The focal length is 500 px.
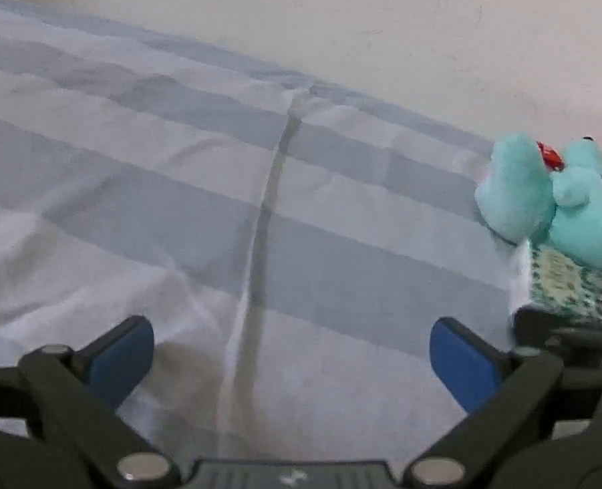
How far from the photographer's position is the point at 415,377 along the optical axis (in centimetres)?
17.8

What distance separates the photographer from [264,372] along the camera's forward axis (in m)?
0.164

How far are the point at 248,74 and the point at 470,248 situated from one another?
22.3 centimetres

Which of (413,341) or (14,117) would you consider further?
(14,117)

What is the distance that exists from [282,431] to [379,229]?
0.428ft

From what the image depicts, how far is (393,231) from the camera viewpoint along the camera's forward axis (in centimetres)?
25.2

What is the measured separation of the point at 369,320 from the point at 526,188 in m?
0.107

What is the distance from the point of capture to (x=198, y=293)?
18.4 centimetres

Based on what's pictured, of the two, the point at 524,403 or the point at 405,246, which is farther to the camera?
the point at 405,246

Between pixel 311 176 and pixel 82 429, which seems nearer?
pixel 82 429

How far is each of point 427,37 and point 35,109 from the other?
0.999 feet

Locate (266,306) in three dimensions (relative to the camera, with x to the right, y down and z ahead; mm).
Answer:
(-13, 24, 188)

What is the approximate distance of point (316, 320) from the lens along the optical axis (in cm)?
19.0

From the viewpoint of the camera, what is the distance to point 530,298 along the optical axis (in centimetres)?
20.5

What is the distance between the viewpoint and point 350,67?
404 millimetres

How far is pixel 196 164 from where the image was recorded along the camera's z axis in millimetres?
255

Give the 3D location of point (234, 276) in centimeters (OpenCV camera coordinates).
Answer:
(-2.6, 1.3, 19.7)

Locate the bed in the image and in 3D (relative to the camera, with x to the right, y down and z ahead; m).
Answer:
(36,180), at (-0.124, -0.029, 0.209)
